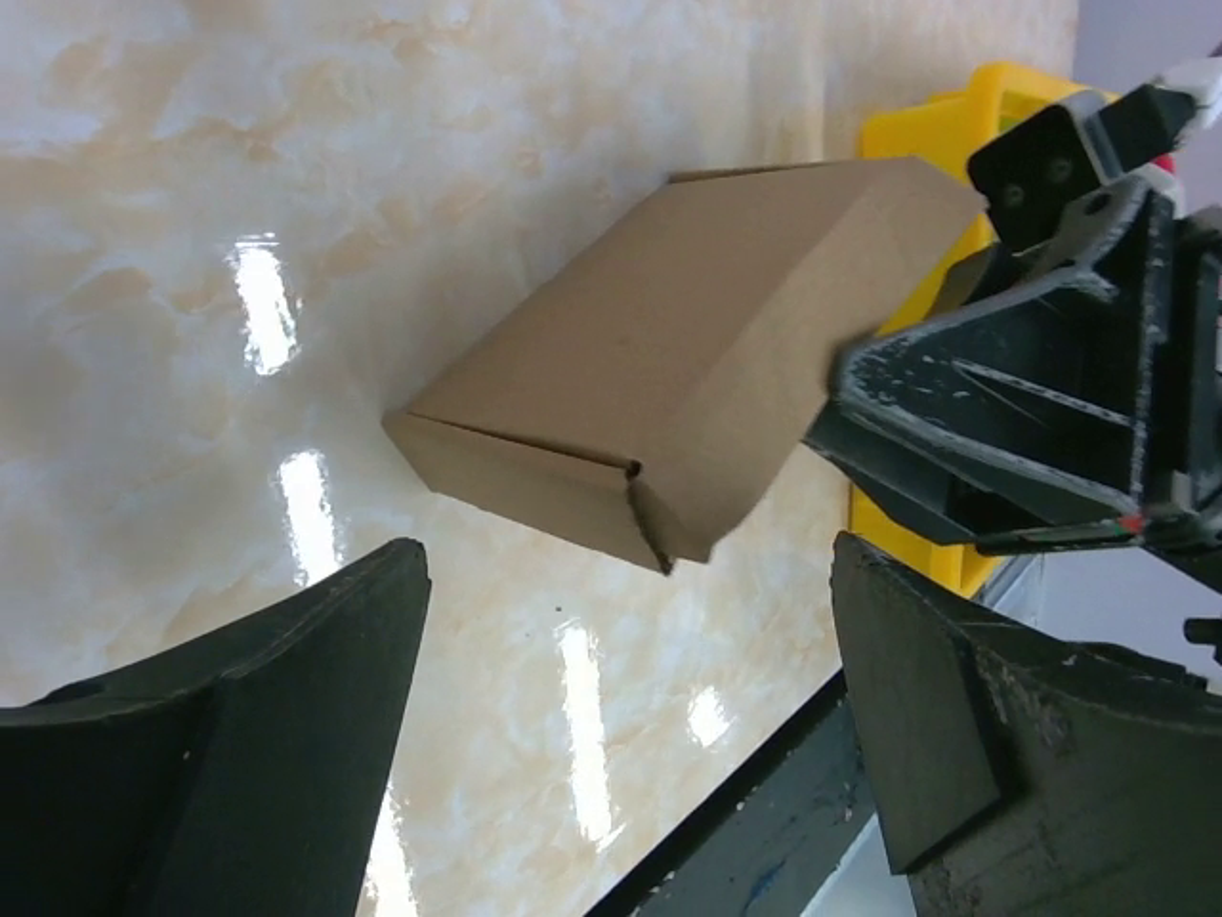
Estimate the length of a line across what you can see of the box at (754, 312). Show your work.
True size ≈ 13.5 cm
Edges: (510, 518), (928, 166)
Size in the image = √((928 − 510)² + (518 − 166)²) = 546 px
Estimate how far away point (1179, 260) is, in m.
0.20
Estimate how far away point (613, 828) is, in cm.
29.2
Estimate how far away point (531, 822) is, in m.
0.26
